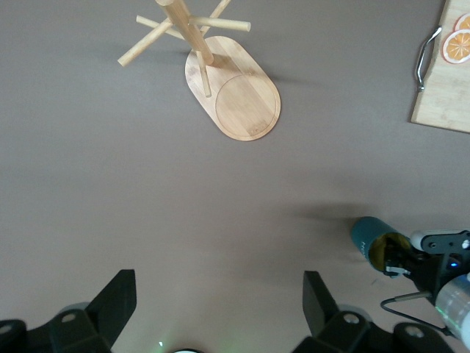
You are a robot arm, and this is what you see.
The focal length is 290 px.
> Report the depth value at the thick round post at (175,14). Use a full sentence.
The depth of the thick round post at (175,14) is 31.0 cm.
> Could you tell me how far to the left or right the thick round post at (175,14) is from the fingers? Use a full sentence.
The side-to-side move that centers the gripper on the thick round post at (175,14) is 5.8 cm left.
